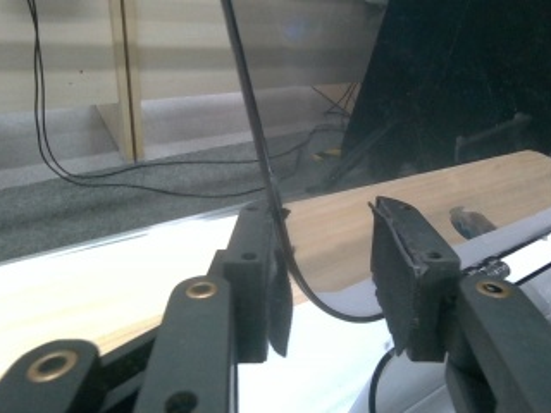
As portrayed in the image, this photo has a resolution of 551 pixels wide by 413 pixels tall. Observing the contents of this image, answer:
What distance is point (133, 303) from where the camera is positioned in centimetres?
21.9

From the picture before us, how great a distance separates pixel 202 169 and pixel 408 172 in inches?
52.81

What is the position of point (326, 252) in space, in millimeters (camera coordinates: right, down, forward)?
(16, 14, 115)

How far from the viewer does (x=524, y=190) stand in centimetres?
17.9

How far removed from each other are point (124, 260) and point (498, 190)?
0.723 feet

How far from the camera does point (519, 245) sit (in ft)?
0.478

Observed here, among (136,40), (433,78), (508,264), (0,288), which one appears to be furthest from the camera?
(136,40)

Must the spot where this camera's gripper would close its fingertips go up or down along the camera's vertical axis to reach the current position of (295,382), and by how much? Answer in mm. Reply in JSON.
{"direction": "down", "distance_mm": 78}

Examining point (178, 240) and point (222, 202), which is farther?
point (222, 202)

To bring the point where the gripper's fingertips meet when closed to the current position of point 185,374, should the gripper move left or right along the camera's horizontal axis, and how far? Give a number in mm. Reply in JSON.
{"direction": "left", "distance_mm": 27}

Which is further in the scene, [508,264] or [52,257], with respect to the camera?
[52,257]

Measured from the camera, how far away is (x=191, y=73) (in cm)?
127.9

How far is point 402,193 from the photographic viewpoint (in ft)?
0.484

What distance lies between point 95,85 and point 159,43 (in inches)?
8.99

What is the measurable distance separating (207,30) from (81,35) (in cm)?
37.0

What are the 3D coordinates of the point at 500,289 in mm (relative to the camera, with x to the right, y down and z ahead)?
(43, 16, 70)

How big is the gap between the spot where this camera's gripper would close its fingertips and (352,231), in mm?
15

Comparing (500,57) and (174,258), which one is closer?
(500,57)

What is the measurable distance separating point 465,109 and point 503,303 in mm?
132

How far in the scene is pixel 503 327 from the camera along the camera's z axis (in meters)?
0.059

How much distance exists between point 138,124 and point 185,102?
1.750ft

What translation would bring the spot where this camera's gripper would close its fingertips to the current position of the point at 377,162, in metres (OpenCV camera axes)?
(0.025, -0.024, 0.029)

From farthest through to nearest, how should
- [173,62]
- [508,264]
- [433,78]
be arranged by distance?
[173,62], [433,78], [508,264]

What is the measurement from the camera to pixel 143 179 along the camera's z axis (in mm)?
1338

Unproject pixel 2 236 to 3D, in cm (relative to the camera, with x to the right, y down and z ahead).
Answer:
(-76.0, 8.4, 106.6)

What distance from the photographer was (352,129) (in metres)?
0.135

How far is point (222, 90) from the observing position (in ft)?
4.538
